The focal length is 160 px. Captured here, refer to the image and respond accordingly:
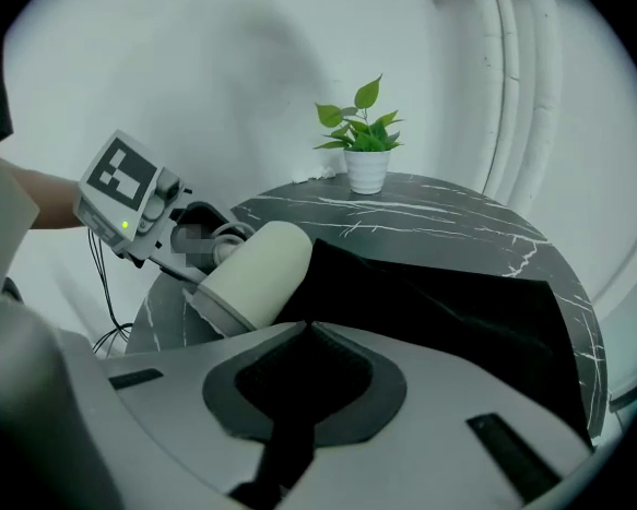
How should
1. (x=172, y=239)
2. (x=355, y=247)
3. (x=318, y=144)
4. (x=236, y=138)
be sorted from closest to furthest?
(x=172, y=239) → (x=355, y=247) → (x=236, y=138) → (x=318, y=144)

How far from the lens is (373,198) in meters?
0.347

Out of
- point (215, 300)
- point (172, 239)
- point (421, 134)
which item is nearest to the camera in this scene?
point (215, 300)

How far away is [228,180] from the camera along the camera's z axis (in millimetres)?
389

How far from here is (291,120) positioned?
367 millimetres

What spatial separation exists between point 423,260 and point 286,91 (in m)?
0.500

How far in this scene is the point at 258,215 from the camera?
342mm

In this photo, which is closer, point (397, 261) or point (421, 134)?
point (397, 261)

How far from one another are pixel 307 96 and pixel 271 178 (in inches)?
10.17

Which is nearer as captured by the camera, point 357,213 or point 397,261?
point 397,261

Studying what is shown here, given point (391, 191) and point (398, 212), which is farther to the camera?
point (391, 191)

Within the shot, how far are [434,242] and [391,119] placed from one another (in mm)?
254

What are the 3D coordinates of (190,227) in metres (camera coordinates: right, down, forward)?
(-0.165, -0.033, 0.178)

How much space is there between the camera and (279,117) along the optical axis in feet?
1.146

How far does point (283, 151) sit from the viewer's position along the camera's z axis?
0.412 m

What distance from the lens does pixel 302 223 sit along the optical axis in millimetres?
296

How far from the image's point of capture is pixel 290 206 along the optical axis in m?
0.356

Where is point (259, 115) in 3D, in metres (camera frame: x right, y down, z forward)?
(-0.149, -0.357, 0.326)

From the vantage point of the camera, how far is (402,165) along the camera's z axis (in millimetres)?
614

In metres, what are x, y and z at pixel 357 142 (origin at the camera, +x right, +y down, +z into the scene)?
(0.080, -0.223, 0.284)

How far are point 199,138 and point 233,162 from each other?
0.107m

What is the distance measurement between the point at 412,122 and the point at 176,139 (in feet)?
2.659

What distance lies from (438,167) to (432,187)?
52.7 centimetres
